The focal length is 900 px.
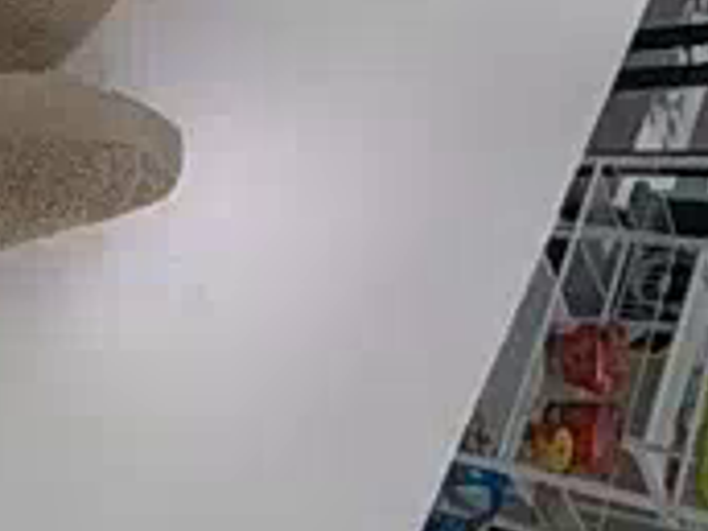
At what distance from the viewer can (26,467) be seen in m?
0.281

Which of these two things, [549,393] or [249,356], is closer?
[249,356]

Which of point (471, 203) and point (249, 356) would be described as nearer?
point (249, 356)

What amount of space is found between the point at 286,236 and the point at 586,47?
34.1 cm

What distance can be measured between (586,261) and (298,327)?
220.4 centimetres

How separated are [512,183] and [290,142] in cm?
21.0

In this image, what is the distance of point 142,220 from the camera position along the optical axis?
0.314m

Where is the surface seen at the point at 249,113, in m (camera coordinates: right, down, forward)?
(-0.043, -0.062, 0.357)

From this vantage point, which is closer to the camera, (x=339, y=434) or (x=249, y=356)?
(x=249, y=356)

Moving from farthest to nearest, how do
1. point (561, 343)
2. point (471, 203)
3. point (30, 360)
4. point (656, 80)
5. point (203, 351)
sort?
point (656, 80), point (561, 343), point (471, 203), point (203, 351), point (30, 360)

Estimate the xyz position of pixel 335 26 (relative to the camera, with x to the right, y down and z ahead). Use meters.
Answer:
(-0.009, -0.108, 0.401)

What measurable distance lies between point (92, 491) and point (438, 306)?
9.17 inches

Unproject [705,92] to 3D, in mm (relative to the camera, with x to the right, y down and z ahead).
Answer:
(1444, -734, 3951)

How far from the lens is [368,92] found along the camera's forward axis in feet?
1.392

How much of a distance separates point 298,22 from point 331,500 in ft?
0.704

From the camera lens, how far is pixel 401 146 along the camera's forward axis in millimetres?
451

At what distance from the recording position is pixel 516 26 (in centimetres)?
54.6

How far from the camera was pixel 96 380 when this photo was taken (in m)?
0.302

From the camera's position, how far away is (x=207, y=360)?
0.348 metres

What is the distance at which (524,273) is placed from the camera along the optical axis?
0.572 metres

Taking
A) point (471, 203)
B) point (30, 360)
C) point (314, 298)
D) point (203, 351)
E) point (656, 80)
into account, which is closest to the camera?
point (30, 360)

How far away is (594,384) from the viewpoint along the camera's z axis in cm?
166.6
